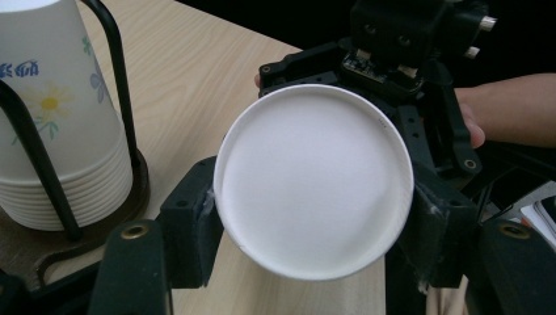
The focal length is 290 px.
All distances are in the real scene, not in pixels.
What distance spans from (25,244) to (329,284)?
198 millimetres

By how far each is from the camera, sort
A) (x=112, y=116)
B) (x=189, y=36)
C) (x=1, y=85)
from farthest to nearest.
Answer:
(x=189, y=36)
(x=112, y=116)
(x=1, y=85)

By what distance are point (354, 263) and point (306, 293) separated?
143 mm

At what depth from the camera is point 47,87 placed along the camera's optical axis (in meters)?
0.115

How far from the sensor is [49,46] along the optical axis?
10.9 cm

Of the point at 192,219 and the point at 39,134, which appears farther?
the point at 39,134

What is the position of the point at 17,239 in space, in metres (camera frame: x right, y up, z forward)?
(-0.153, -0.048, 0.166)

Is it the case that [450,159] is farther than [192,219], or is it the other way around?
[450,159]

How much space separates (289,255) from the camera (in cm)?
8.0

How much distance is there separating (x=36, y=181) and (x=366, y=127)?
0.512ft

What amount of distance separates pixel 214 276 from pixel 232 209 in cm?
13.3

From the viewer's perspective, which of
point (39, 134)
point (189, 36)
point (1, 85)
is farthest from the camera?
point (189, 36)

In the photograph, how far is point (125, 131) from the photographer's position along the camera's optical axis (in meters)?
0.181

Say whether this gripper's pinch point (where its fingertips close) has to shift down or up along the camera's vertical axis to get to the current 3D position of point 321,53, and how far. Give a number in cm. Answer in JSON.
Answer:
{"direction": "up", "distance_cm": 7.5}

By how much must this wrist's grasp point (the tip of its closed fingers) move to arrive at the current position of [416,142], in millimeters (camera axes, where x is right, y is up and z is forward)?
(61, 15, 31)

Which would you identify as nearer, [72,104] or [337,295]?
[72,104]

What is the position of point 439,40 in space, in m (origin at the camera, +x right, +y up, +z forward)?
(0.086, 0.062, 0.150)

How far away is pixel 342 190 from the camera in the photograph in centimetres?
8.2

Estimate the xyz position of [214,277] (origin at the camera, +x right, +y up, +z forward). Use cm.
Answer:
(-4.4, -8.2, 19.4)

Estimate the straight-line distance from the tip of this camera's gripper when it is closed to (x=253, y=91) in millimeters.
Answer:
254

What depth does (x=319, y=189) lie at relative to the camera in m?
0.082

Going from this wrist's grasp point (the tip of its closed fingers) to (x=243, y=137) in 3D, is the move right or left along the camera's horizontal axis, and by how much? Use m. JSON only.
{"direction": "left", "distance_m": 0.020}

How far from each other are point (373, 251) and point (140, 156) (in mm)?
202

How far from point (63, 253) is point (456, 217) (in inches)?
8.07

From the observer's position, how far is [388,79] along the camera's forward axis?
0.532 feet

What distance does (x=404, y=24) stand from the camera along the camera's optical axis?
0.141 m

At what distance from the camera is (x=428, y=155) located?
0.459 feet
